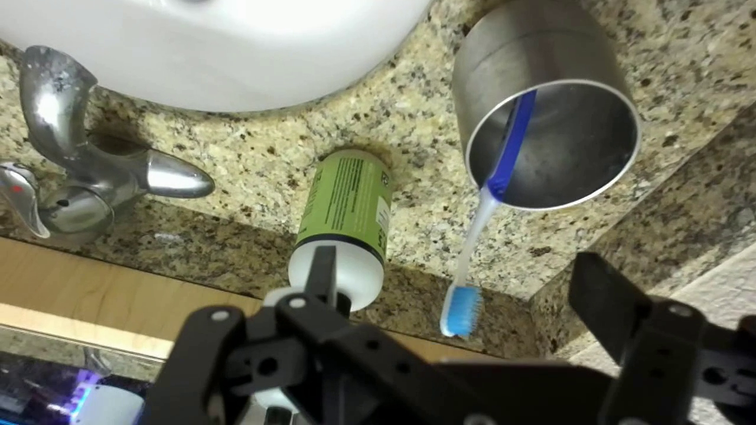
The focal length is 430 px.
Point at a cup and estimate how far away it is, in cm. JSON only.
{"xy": [528, 56], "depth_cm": 19.9}
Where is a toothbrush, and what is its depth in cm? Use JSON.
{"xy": [486, 203], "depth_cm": 22.1}
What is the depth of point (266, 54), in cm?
32.8
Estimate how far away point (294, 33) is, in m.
0.314
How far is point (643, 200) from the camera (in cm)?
36.5
